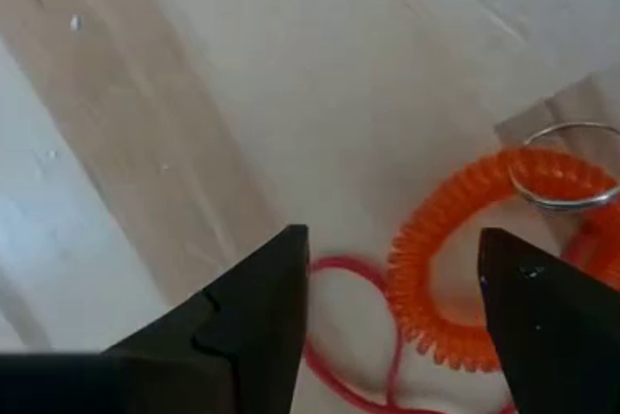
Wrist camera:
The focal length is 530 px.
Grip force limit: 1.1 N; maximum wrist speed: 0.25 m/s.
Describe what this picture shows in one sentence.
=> Two black gripper jaws are above a pale surface with brownish strips, near an orange spiral coil with a metal ring and a thin red cord.
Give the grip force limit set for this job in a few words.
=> 1.1 N
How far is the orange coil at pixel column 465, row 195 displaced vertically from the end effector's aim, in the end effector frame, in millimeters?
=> Up 9 millimetres
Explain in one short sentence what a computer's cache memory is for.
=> It keeps frequently used data close to the processor so it can be accessed faster.
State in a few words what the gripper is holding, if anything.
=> Nothing; the jaws are open.
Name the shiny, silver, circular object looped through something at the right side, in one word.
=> Ring
